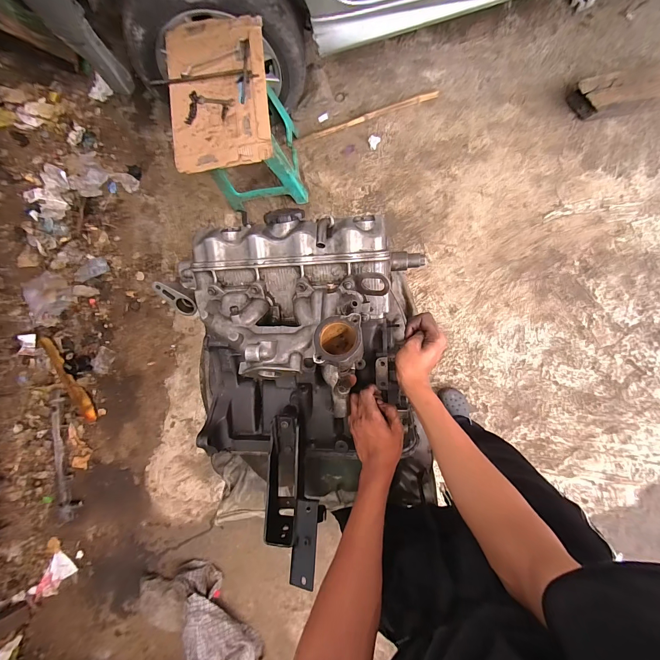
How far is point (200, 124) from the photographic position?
2.965ft

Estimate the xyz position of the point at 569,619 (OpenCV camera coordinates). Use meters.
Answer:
(0.178, 0.215, 0.234)

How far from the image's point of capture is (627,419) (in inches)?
43.20

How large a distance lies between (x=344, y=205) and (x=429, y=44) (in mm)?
717

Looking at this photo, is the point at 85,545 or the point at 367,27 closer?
the point at 367,27

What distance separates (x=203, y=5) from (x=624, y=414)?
6.047 ft

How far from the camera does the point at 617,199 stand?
1.142 metres

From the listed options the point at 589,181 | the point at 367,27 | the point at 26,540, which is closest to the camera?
the point at 367,27

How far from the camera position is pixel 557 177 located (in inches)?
45.92

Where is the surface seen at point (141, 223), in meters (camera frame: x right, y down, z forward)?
(-0.831, -0.470, 1.390)

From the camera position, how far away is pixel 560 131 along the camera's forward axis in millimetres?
1177

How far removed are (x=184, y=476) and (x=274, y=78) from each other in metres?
1.564

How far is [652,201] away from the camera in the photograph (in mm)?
1118

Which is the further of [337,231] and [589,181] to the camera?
[589,181]

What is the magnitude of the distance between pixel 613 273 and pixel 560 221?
0.257 m

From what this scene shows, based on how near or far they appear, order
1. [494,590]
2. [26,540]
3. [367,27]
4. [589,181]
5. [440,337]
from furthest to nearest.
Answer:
[26,540] → [589,181] → [367,27] → [440,337] → [494,590]

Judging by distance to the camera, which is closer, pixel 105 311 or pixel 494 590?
pixel 494 590

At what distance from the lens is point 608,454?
1093mm

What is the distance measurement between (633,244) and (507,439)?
31.80 inches

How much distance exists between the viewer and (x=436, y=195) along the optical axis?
1240 mm

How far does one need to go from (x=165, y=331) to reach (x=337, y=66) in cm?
132.2

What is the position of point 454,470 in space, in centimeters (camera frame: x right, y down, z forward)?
(16.0, 18.1, 40.4)

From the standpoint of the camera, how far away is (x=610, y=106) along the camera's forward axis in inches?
43.02
